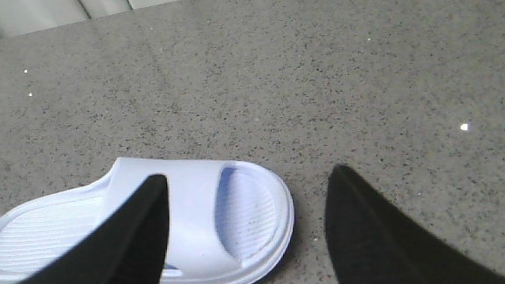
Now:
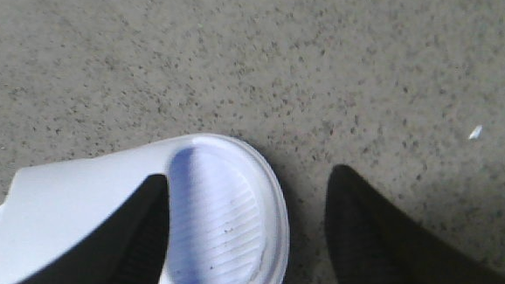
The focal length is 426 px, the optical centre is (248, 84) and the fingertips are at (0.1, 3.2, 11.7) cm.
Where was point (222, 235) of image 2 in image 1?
[247, 225]
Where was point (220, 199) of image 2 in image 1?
[248, 204]
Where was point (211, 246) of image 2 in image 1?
[238, 231]
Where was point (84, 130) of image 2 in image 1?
[149, 151]
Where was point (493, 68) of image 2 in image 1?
[439, 156]
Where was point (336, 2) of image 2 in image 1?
[346, 96]
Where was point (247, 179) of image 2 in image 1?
[270, 191]
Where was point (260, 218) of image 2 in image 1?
[275, 215]
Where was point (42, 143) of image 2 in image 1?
[114, 155]
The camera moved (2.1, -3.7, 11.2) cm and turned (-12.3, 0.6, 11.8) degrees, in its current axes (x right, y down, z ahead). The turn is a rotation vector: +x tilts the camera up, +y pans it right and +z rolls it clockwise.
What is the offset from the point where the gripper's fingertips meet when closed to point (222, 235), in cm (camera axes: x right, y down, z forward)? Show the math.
Same point in image 1: (247, 225)
Lens distortion: small
Without the rotation = (247, 225) rotated by (12.3, -0.6, -11.8) degrees = (261, 127)
Shift in y = 127 - 235 = -108 px
Pixels from centre = 127 - 84 = 43 px
Depth = (focal length * move down - pixels from centre * move ahead) / shift = (426 * (-3.7) - 43 * 11.2) / (-108) = (-1576.2 - 481.6) / (-108) = -2057.8 / (-108) = 19.1 cm
Right of the camera = (x - centre x) * depth / focal length = (222 - 248) * 19.1 / 426 = -1.2 cm
Down from the camera = (y - centre y) * depth / focal length = (235 - 84) * 19.1 / 426 = 6.8 cm
Offset = (right, down, depth) - fingertips = (-1.2, 6.8, 19.1) - (0.1, 3.2, 11.7) = (-1.3, 3.6, 7.4) cm
Would closing now pinch that exact spot? no
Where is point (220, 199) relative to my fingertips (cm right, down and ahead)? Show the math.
Same point in image 1: (248, 204)
Lens distortion: small
Without the rotation = (248, 204) rotated by (12.3, -0.6, -11.8) degrees = (258, 108)
Shift in y = 108 - 199 = -91 px
Pixels from centre = 108 - 84 = 24 px
Depth = (focal length * move down - pixels from centre * move ahead) / shift = (426 * (-3.7) - 24 * 11.2) / (-91) = (-1576.2 - 268.8) / (-91) = -1845 / (-91) = 20.3 cm
Right of the camera = (x - centre x) * depth / focal length = (220 - 248) * 20.3 / 426 = -1.3 cm
Down from the camera = (y - centre y) * depth / focal length = (199 - 84) * 20.3 / 426 = 5.5 cm
Offset = (right, down, depth) - fingertips = (-1.3, 5.5, 20.3) - (0.1, 3.2, 11.7) = (-1.4, 2.3, 8.6) cm
Would closing now pinch that exact spot? no
